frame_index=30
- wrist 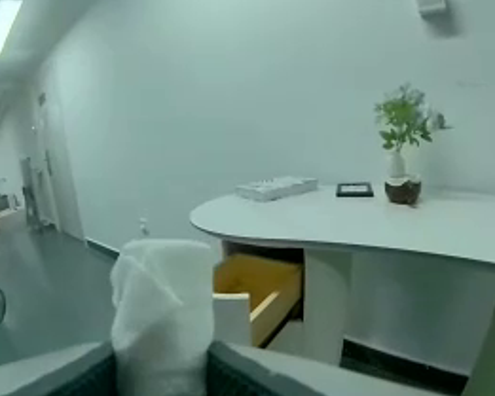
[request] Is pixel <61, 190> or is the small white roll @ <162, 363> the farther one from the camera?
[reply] Pixel <61, 190>
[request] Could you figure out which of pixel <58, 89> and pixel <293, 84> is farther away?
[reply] Pixel <58, 89>
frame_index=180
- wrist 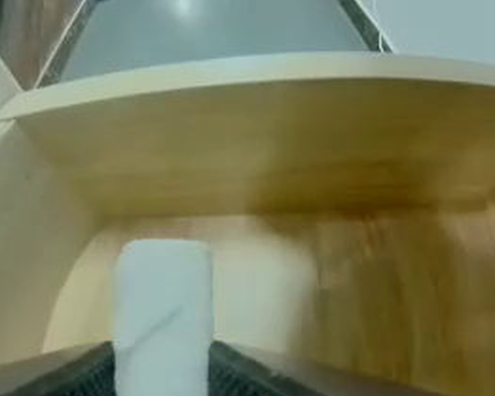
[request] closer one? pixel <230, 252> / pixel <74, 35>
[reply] Pixel <230, 252>
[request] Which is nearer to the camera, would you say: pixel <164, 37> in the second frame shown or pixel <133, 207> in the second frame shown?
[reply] Pixel <133, 207> in the second frame shown
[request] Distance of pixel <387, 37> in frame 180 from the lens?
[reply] 1.02 m
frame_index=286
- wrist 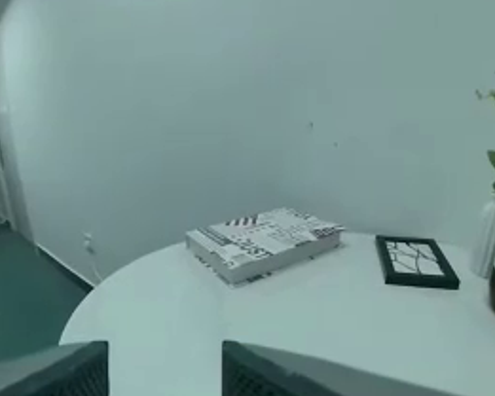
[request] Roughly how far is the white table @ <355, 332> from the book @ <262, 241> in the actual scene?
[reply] 0.21 m
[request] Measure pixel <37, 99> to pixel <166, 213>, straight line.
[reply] 1.27 m
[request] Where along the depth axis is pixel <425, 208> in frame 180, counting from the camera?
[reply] 0.18 m
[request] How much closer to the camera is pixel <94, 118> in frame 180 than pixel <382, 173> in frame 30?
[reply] 0.92 m
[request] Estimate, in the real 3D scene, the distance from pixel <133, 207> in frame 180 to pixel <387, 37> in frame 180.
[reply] 1.22 m
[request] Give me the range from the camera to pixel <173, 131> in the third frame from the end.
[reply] 1.56 m
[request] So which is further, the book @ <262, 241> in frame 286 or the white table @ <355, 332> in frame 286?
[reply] The book
